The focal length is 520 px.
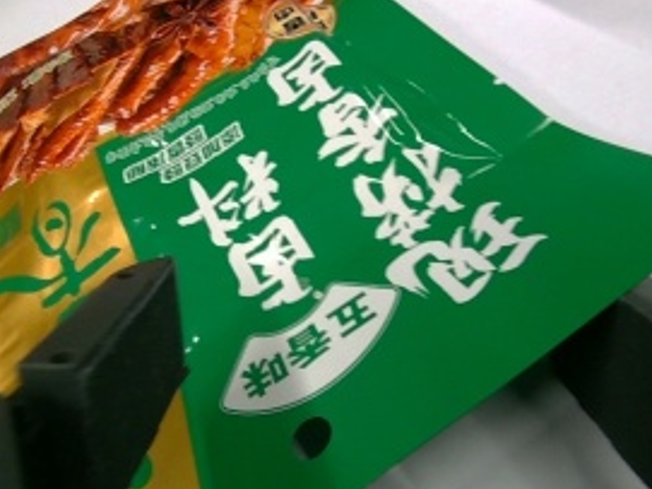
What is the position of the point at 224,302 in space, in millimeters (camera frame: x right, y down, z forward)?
(-24, 14, 125)

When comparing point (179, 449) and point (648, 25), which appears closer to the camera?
point (179, 449)

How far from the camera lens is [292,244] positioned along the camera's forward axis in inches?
5.01

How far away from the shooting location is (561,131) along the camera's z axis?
0.12 meters

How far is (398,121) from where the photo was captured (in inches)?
5.20

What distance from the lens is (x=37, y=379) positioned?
0.06m

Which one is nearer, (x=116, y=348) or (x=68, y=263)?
(x=116, y=348)

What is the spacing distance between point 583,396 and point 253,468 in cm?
6.5

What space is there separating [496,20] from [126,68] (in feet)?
0.41

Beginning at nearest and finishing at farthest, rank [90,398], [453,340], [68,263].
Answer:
1. [90,398]
2. [453,340]
3. [68,263]

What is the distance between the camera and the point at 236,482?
10.5cm

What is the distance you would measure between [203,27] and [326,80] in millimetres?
61

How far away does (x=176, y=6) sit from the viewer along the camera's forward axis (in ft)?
0.63

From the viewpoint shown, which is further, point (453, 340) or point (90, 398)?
point (453, 340)

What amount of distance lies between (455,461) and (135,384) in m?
0.06

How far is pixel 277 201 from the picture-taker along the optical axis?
135mm

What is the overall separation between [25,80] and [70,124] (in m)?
0.04

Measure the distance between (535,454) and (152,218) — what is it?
10.9 centimetres

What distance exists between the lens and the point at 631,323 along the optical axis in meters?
0.07

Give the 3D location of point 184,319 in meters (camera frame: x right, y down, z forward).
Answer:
(-0.034, 0.018, 0.125)

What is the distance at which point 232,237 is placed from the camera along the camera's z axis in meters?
0.13

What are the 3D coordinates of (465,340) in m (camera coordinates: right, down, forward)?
(0.027, 0.019, 0.102)

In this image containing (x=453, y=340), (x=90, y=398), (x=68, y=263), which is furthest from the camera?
(x=68, y=263)
